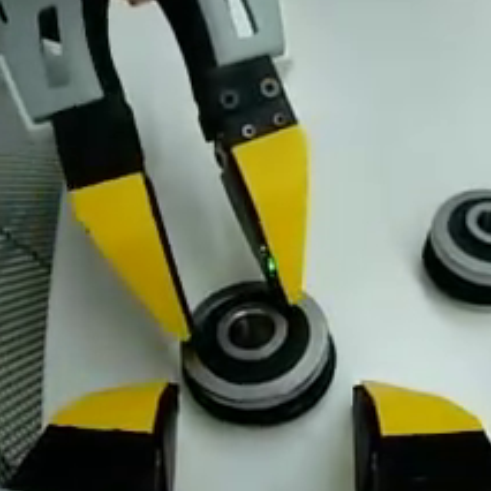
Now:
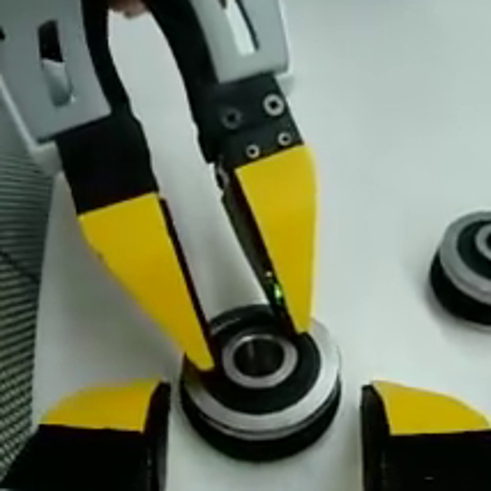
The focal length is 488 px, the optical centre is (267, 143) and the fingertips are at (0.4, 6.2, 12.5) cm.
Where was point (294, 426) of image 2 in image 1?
[286, 395]
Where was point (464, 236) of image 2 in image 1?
[455, 216]
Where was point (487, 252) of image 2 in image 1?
[478, 232]
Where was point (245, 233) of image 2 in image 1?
[243, 210]
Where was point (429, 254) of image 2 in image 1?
[423, 232]
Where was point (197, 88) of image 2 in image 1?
[198, 71]
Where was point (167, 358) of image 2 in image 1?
[157, 338]
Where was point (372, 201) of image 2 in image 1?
[368, 180]
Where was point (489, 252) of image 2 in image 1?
[480, 231]
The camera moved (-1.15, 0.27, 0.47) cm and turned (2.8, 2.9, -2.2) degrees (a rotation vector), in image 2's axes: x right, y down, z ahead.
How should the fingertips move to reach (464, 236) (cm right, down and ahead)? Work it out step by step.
Same point in image 1: (455, 216)
Lens distortion: significant, but it mostly cancels in the depth
Corrected for the turn = (455, 216) rotated by (-2.8, -2.9, 2.2) degrees = (425, 246)
Shift in x = 425 - 464 = -39 px
Pixels from centre = 425 - 267 = 158 px
Depth = (focal length × move right - pixels from centre × move ahead) / shift = (488 × (-1.15) - 158 × 0.47) / (-39) = (-561.2 - 74.26) / (-39) = -635.46 / (-39) = 16.3 cm
Right of the camera ≈ 7.1 cm
Down from the camera ≈ 3.3 cm
Offset = (right, down, depth) - fingertips = (7.1, 3.3, 16.3) - (0.4, 6.2, 12.5) = (6.7, -2.9, 3.8) cm
Is that point where the fingertips would close? no
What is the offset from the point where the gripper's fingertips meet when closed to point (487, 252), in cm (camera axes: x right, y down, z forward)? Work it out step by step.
Same point in image 1: (478, 232)
Lens distortion: too large to triangulate
Estimated depth ≈ 14.2 cm
Right of the camera ≈ 7.0 cm
Down from the camera ≈ 3.5 cm
Offset = (right, down, depth) - fingertips = (7.0, 3.5, 14.2) - (0.4, 6.2, 12.5) = (6.6, -2.7, 1.7) cm
Is that point where the fingertips would close? no
